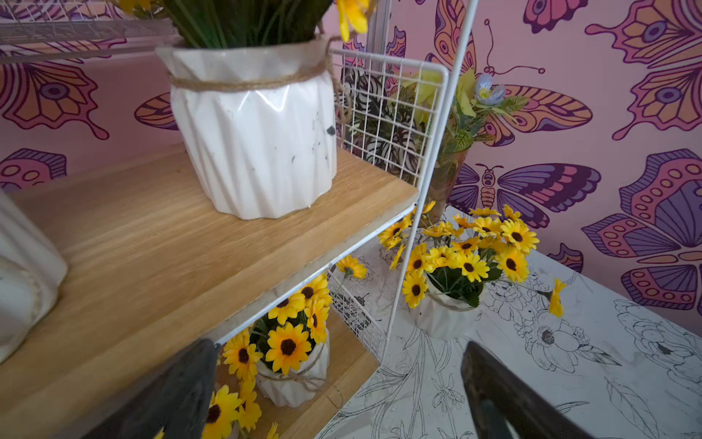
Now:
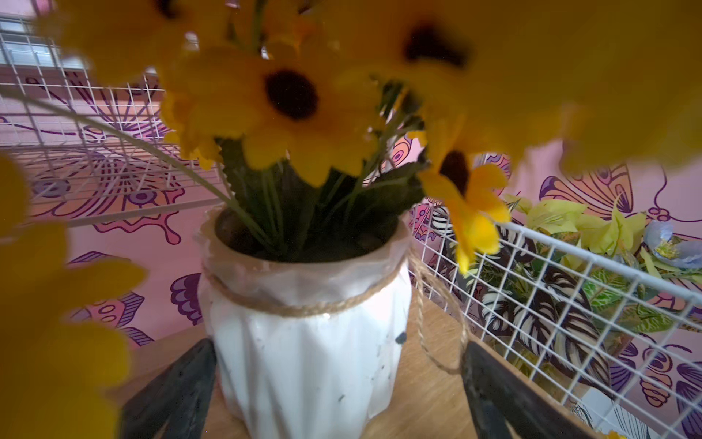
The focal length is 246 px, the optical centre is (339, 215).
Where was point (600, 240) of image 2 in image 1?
hidden
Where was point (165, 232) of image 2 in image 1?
[91, 127]
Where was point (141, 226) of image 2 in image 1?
[64, 122]
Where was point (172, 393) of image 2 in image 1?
on the gripper
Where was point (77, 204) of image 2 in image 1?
out of view
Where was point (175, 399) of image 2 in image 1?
on the gripper
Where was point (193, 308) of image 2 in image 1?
hidden
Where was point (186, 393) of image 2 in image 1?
on the gripper
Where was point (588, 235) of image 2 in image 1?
hidden
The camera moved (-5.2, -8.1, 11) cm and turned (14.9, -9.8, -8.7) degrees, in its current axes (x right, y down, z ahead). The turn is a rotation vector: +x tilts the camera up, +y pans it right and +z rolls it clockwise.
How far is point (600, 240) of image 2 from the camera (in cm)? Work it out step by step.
Same point in image 1: hidden, so can't triangulate
Depth by eye ≈ 31.1 cm
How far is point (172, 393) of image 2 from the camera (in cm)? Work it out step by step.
Same point in image 1: it moves with the camera, so can't triangulate
Depth by eye ≈ 6.8 cm
